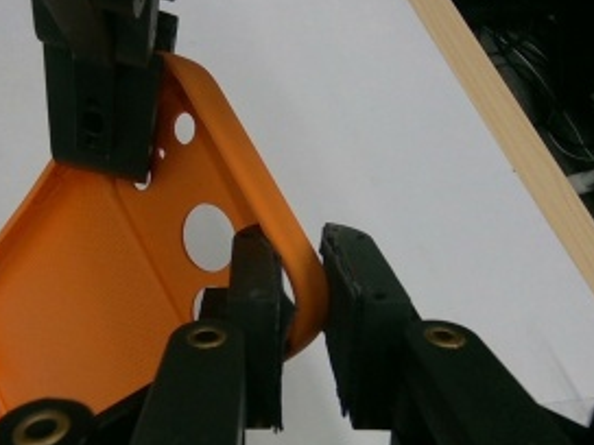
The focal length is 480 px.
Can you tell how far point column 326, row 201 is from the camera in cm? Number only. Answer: 30.4
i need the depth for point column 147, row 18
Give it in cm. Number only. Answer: 8.6
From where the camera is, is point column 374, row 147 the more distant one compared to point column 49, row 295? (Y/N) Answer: Y
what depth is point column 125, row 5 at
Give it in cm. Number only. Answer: 7.2
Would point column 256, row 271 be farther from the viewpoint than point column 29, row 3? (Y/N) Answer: N
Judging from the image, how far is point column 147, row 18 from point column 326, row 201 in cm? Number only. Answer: 22.4
